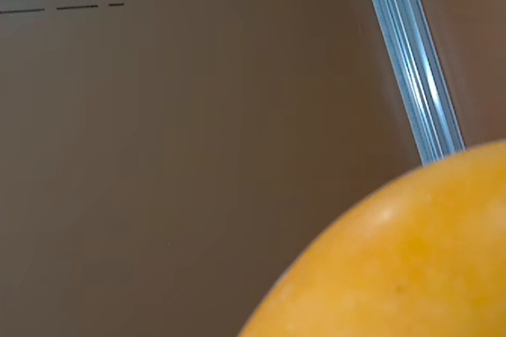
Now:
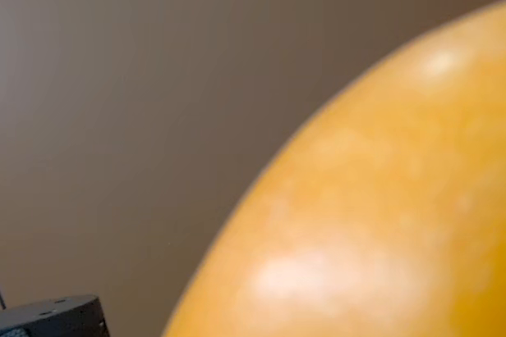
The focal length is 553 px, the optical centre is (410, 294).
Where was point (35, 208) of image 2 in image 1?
out of view
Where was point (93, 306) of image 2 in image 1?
moved
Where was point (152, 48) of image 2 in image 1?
[19, 208]
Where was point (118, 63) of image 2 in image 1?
out of view
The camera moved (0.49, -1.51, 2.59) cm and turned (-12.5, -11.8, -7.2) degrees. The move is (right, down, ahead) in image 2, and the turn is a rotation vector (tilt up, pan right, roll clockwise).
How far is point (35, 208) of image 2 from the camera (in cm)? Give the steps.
Match in image 1: out of view, so can't triangulate
Depth ≈ 46.5 cm
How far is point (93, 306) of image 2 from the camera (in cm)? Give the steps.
Match in image 1: it moved, so can't triangulate
Depth ≈ 21.9 cm
